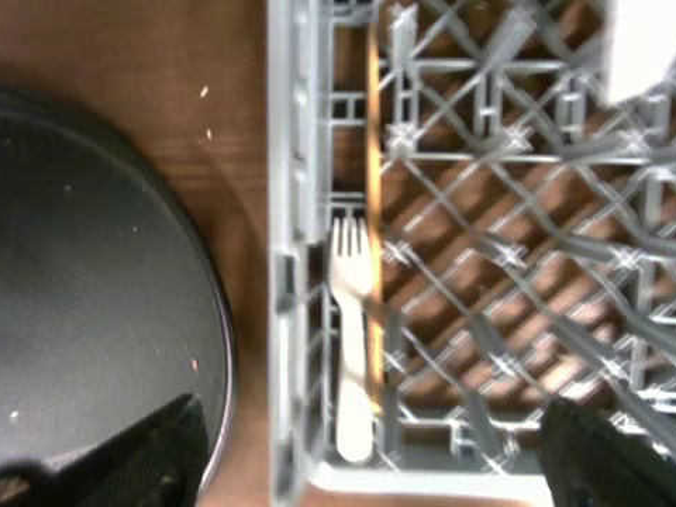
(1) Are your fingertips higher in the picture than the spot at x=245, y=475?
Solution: yes
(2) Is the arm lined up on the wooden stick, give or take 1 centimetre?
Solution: no
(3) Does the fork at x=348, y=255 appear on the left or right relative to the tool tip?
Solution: left
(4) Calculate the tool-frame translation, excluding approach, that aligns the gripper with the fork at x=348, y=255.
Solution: left 1.8 cm, down 5.0 cm
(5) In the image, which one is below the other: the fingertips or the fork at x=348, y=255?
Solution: the fingertips
